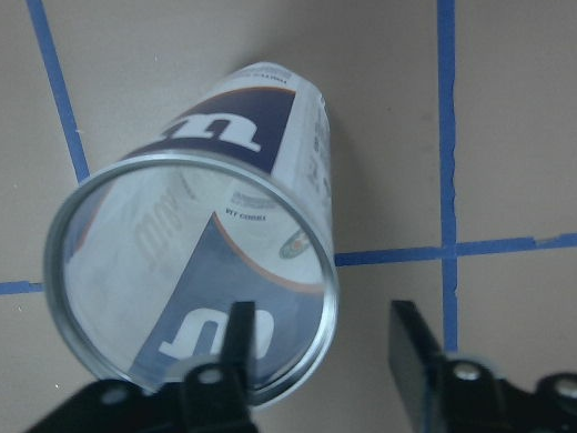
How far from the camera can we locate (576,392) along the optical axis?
4.01 inches

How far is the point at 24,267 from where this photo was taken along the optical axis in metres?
0.38

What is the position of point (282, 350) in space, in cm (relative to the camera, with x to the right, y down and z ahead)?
(-0.2, 3.9, 15.4)

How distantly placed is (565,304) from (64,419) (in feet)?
1.15

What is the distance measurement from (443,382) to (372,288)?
10.21 inches

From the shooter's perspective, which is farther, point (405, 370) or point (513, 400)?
point (405, 370)

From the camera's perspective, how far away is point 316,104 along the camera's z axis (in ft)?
0.91

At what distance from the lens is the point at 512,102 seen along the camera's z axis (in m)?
0.31

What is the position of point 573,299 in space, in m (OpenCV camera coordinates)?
(0.195, 0.056, 0.357)

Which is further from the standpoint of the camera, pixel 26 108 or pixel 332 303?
pixel 26 108

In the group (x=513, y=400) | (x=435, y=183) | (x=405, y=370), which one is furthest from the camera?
(x=435, y=183)

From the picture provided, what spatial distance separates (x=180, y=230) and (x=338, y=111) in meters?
0.15

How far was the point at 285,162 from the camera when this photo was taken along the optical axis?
0.14m

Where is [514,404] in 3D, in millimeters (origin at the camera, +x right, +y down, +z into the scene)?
(46, 39, 108)

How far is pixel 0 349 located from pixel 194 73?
0.898 ft

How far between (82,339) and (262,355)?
0.05 meters

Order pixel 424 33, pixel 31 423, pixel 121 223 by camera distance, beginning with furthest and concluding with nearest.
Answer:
pixel 31 423, pixel 424 33, pixel 121 223

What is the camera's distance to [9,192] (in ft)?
1.17

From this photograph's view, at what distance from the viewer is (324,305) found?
146 mm

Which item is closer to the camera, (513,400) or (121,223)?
(513,400)

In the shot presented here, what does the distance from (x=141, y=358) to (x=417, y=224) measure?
0.23 meters

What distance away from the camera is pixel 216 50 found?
1.017ft

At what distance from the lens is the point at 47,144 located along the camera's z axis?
1.121 feet
